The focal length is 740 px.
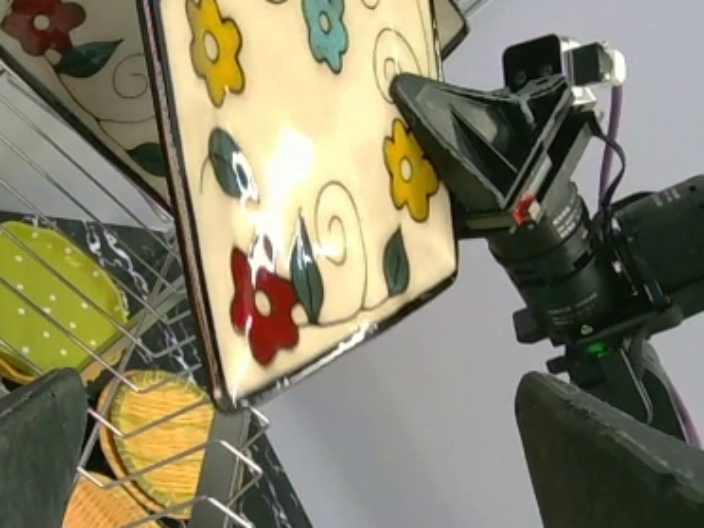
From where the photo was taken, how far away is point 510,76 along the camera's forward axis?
18.45 inches

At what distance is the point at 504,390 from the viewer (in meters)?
0.90

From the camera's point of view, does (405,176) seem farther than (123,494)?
No

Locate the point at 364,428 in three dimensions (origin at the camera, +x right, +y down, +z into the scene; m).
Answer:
(0.015, 0.218, 0.969)

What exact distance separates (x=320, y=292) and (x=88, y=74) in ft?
0.80

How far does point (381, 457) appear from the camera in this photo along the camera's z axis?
957mm

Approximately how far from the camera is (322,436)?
99.2 centimetres

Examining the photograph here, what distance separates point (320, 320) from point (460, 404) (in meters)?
0.69

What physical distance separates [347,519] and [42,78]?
0.73 meters

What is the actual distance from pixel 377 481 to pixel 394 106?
709 mm

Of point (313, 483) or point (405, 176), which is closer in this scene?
point (405, 176)

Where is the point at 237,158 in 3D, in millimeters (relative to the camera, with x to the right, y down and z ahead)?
(-37, -33, 234)

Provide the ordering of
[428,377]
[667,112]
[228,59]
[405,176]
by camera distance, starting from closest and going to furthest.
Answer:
[228,59], [405,176], [667,112], [428,377]

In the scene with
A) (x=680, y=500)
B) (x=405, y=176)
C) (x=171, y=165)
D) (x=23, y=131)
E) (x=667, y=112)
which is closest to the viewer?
(x=680, y=500)

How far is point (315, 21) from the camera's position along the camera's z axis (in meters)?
0.28

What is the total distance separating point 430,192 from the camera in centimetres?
36.7

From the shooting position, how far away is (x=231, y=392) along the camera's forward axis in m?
0.21

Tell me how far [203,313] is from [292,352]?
0.141 ft

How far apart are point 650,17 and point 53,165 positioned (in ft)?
2.27

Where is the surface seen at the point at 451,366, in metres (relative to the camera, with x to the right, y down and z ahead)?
(0.123, 0.128, 0.928)

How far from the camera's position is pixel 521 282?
44.2 centimetres

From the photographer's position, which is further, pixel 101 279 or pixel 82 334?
pixel 101 279

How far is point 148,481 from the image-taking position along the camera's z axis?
738 millimetres
